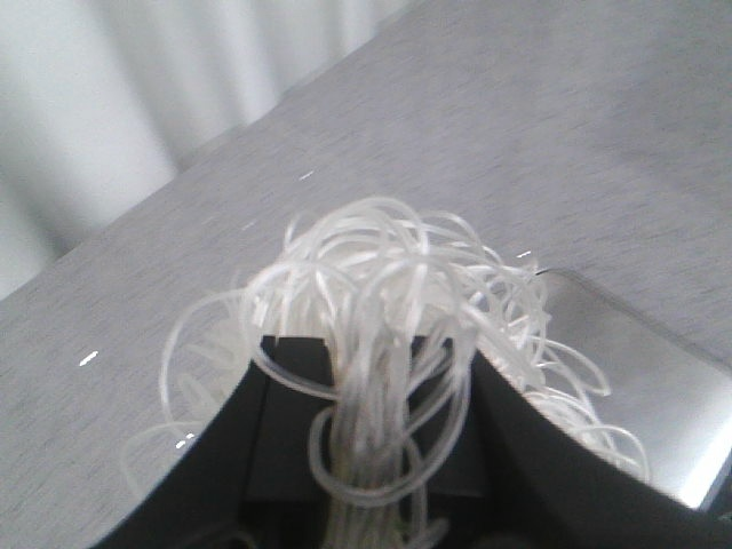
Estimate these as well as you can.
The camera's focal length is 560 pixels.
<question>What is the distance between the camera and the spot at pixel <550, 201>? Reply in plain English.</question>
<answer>About 45 centimetres from the camera.</answer>
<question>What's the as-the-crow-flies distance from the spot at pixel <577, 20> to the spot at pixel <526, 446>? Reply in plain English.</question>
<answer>Just about 62 centimetres.</answer>
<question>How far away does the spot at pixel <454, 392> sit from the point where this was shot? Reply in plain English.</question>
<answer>Estimated at 9 centimetres.</answer>
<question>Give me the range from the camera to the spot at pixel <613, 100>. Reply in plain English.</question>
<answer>52 centimetres.</answer>
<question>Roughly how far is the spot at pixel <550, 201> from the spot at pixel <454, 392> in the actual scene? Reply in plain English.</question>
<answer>39 centimetres or so.</answer>
